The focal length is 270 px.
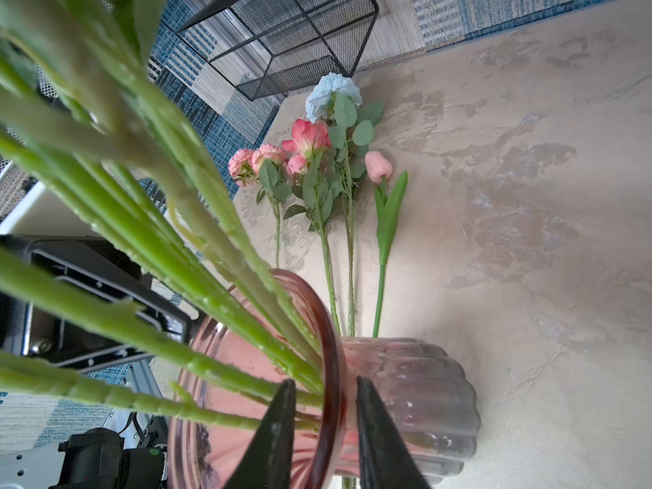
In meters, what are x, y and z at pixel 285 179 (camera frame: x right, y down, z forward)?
(-0.084, -0.125, 0.565)

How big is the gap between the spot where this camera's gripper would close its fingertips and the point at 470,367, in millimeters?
214

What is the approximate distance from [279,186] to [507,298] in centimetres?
41.4

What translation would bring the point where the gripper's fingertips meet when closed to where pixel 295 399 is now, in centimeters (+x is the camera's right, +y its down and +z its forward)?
(-1.1, -0.2, -0.4)

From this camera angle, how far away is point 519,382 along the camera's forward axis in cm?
22.9

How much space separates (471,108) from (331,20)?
31.6 centimetres

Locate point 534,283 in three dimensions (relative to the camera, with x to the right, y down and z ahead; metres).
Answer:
(0.189, 0.033, 0.248)

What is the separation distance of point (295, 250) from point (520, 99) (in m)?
0.364

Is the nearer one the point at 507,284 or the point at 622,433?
the point at 622,433

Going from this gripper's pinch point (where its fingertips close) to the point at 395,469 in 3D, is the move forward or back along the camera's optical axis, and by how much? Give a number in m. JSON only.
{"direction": "back", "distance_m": 0.035}

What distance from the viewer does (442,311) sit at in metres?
0.288

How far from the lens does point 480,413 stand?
0.776ft

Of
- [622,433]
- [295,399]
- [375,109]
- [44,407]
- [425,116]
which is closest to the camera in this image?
[295,399]

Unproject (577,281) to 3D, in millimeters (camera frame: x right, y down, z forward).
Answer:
(212, 29, 230)

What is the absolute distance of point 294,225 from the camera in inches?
19.90

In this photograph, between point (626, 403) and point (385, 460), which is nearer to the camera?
point (385, 460)

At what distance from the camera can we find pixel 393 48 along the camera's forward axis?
1.690 ft

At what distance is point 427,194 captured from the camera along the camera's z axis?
0.353 m

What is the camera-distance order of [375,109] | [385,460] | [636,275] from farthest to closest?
[375,109] → [636,275] → [385,460]

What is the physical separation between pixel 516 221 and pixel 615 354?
125mm

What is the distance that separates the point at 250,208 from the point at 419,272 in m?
0.428

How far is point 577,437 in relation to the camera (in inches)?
7.79

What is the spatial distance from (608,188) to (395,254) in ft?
0.664

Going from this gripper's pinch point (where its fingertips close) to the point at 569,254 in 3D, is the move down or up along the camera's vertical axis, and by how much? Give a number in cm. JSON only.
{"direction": "up", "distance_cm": 4.2}

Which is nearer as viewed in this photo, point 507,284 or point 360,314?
point 507,284

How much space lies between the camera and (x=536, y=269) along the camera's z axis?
0.251 m

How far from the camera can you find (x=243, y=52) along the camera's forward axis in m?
0.668
